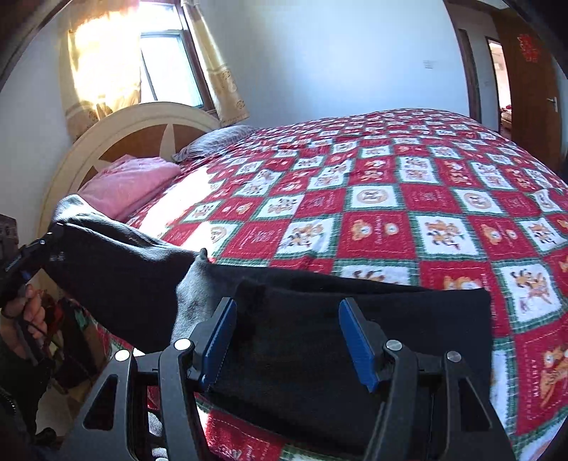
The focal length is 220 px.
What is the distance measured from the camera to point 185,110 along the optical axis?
1.309 m

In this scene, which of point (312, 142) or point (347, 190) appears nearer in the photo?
point (347, 190)

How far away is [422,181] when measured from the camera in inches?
13.36

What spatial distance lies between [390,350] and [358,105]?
2.411 meters

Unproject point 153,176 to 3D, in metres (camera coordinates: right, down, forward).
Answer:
(-0.579, -0.298, 0.792)

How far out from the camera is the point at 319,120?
1.299 m

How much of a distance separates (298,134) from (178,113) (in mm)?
1015

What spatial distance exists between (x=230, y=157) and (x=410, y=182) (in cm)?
80.3

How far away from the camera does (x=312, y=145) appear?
28.17 inches

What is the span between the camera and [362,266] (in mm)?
227

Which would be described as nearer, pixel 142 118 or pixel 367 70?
pixel 142 118

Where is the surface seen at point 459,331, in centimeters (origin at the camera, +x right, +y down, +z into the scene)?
(13.5, 6.8, 12.0)

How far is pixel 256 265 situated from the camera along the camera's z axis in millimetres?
284

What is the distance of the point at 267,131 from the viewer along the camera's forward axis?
1371mm

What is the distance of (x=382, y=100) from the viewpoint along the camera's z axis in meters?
1.710

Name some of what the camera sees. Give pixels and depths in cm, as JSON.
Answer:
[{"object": "bed", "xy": [391, 199], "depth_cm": 31.2}, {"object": "pants", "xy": [296, 337], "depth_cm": 17.0}]

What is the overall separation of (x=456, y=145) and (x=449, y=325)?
1.973 feet
